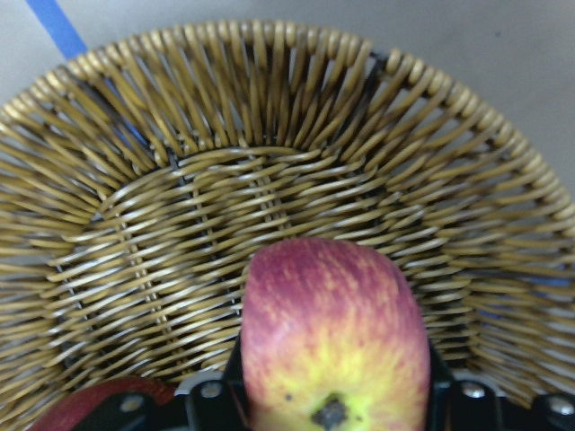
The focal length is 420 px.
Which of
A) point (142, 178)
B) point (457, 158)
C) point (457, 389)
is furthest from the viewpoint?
point (142, 178)

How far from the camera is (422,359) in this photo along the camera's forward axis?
115 mm

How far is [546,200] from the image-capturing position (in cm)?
13.1

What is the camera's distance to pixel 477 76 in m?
0.16

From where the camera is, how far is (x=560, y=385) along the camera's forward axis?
0.16 meters

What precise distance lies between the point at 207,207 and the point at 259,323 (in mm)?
61

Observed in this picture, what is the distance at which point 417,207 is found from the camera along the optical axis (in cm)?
16.2

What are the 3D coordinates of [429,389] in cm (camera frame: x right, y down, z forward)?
(3.9, 4.9, 11.7)

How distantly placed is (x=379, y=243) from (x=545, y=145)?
2.98 inches

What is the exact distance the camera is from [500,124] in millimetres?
123

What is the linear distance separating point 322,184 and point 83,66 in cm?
9.0

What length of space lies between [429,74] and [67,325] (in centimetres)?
17.0

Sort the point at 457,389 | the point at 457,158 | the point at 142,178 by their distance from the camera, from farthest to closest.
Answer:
1. the point at 142,178
2. the point at 457,158
3. the point at 457,389

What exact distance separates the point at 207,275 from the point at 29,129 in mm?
81

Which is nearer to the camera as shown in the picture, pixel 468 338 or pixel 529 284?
pixel 529 284

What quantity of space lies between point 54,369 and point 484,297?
18.4 cm

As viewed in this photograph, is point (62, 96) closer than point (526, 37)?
Yes

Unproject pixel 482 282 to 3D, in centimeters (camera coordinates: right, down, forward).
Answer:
(7.6, 2.7, 16.6)

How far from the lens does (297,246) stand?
0.456ft

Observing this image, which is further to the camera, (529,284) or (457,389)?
(529,284)

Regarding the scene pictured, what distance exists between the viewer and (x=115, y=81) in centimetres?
12.9

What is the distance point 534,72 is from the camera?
0.16 metres

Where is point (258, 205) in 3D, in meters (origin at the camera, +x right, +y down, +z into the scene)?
(-0.013, -0.004, 0.166)
